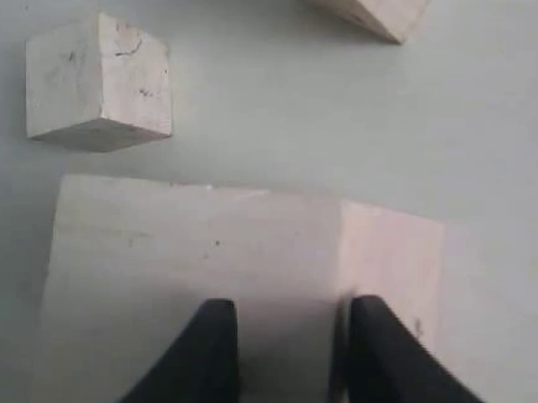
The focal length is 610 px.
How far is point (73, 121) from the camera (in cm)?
21.8
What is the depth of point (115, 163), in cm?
25.7
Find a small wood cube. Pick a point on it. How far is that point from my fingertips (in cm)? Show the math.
Where the fingertips would meet: pixel (294, 347), depth ≈ 12.0 cm
Small wood cube: pixel (97, 72), depth ≈ 21.5 cm
Ahead = object depth - fingertip depth = 21.5 - 12.0 = 9.5 cm
Right of the fingertips ≈ -6.8 cm
Down from the fingertips ≈ -7.0 cm
Straight-line distance = √(ahead² + right² + down²) = √(9.5² + (-6.8)² + (-7.0)²) = 13.6 cm
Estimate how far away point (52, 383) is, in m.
0.14
